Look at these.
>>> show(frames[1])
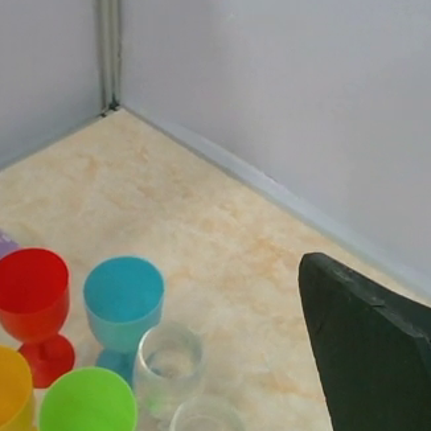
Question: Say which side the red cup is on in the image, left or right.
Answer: left

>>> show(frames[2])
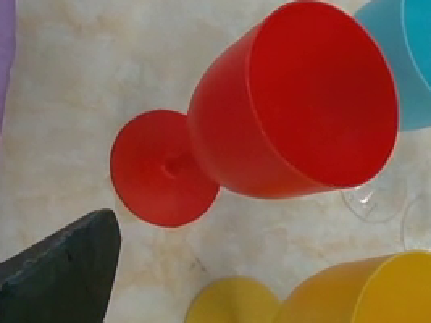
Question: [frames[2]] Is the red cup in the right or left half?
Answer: right

